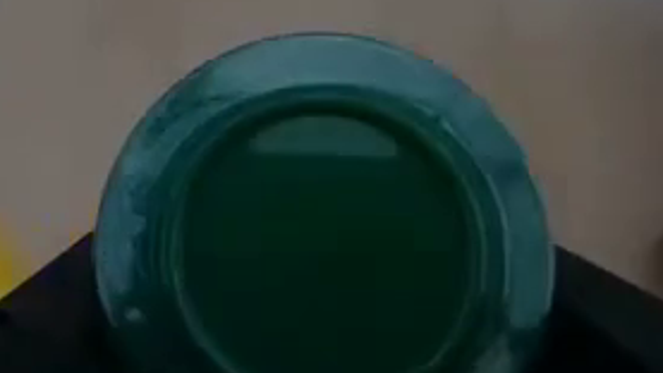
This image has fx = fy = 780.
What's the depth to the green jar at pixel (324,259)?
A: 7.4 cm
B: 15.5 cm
A

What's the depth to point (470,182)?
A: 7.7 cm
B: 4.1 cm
A

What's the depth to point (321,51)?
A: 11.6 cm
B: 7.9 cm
B

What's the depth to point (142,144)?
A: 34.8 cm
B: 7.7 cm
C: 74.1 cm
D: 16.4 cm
B

